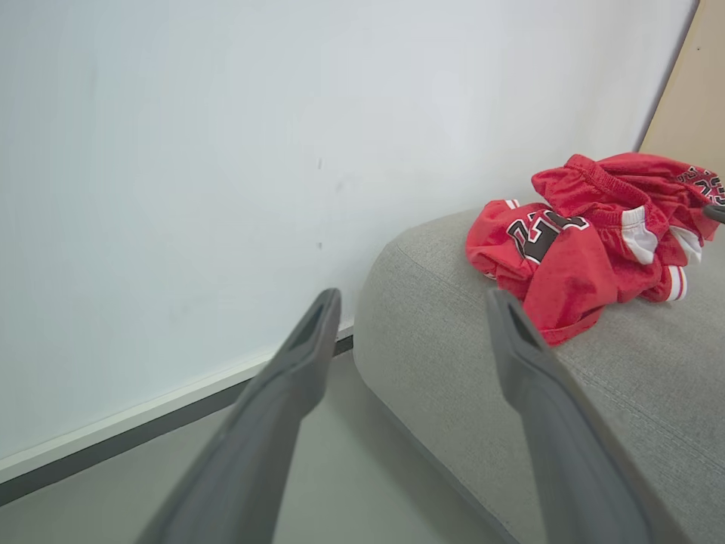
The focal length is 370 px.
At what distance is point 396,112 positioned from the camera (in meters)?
0.555

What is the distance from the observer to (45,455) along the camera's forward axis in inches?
17.84

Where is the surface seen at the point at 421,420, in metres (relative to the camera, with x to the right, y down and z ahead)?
(0.074, 0.184, 0.437)

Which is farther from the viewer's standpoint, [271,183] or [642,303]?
[271,183]

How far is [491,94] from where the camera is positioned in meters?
0.650

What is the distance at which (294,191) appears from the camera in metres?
0.517

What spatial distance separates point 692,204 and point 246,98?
487 mm

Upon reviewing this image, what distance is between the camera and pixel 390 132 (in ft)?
1.856

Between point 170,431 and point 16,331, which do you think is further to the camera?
point 170,431

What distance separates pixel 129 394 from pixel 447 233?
1.529 ft

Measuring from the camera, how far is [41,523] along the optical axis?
0.434 m

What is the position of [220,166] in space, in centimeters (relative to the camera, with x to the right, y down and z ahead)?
(-16.1, -12.1, 44.6)

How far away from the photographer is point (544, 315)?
0.308 metres

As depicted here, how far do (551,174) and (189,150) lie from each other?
0.386 meters

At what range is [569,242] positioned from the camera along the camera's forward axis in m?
0.305

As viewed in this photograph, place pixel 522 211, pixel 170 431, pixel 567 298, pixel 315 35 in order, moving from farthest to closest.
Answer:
pixel 170 431 > pixel 315 35 > pixel 522 211 > pixel 567 298

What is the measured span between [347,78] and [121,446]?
581 millimetres

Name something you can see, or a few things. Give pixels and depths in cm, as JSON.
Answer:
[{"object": "seat", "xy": [683, 423], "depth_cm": 24.9}, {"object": "clothing", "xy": [591, 241], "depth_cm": 30.7}]
